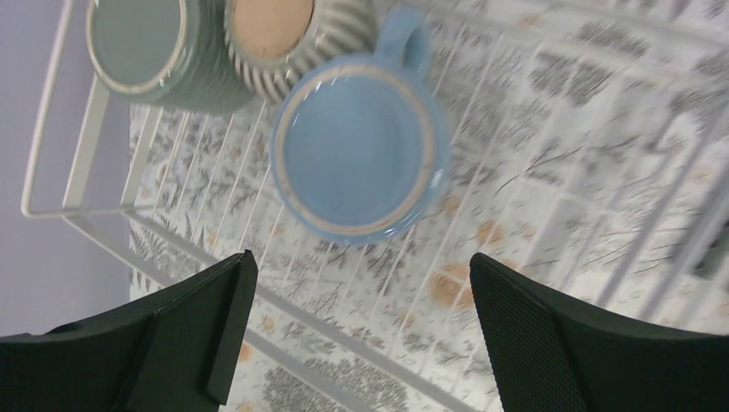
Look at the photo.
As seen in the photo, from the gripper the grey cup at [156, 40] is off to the left.
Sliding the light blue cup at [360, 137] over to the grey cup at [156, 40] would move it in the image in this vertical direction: up.
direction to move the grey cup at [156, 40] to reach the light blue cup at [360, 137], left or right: right
